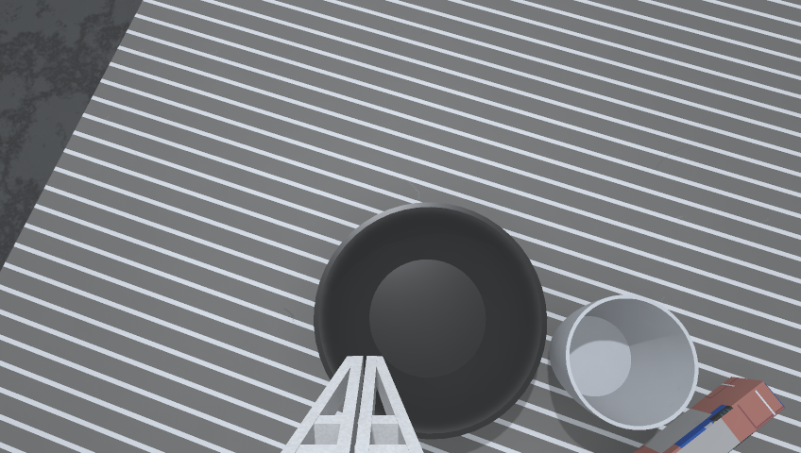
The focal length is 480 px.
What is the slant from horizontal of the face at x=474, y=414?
Approximately 74°.
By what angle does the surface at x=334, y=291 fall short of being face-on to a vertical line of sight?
Approximately 66°.
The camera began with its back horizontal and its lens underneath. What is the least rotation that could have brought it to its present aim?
Approximately 13°.
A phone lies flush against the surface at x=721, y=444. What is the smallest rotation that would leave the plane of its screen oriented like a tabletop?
Approximately 0°.
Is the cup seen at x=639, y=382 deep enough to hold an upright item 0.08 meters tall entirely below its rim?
No.
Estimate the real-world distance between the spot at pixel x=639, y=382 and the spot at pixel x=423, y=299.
Approximately 0.12 meters.
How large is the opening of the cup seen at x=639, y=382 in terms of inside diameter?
Approximately 0.05 meters.
